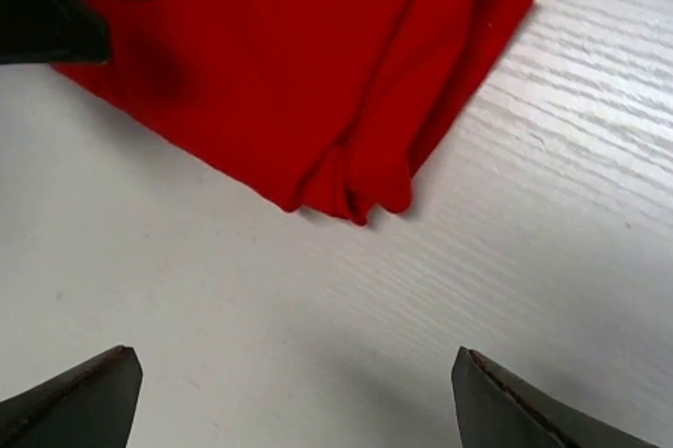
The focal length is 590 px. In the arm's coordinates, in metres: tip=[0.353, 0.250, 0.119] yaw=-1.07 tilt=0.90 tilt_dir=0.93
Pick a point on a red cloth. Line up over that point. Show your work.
Red cloth: pixel (311, 60)
Going straight down, the gripper lands at: (421, 317)
Error right in the picture ≈ -0.042 m
Error up in the picture ≈ 0.103 m
Picture right, in the arm's axes = (cos(yaw), sin(yaw)) = (cos(-1.07), sin(-1.07)) = (0.480, -0.877)
Picture up, in the arm's axes = (-sin(yaw), cos(yaw)) = (0.877, 0.480)
Move = error right * picture right + error up * picture up = -0.042 * (0.480, -0.877) + 0.103 * (0.877, 0.480) = (0.070, 0.086) m
New position = tip + move = (0.353, 0.250) + (0.070, 0.086) = (0.423, 0.336) m
Length of the move = sqrt(0.070^2 + 0.086^2) = 0.111 m
Lined up already (within 0.02 m)? 0.111 >= 0.02, so no
